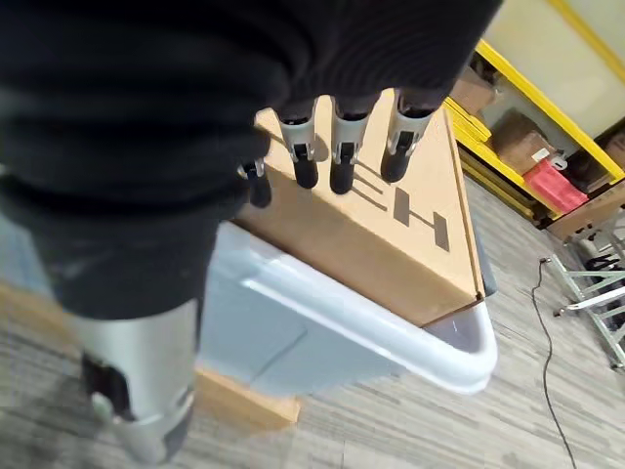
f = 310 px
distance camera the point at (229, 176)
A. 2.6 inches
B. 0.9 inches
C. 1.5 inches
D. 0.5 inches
A. 2.6 inches
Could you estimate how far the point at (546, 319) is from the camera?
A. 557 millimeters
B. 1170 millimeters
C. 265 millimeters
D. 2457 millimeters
B. 1170 millimeters
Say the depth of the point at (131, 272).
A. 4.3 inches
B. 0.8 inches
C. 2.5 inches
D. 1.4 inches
C. 2.5 inches
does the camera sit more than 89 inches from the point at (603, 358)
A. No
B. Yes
A. No
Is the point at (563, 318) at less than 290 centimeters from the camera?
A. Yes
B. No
A. Yes
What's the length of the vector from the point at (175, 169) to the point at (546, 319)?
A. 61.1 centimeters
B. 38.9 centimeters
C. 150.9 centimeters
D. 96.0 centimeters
C. 150.9 centimeters
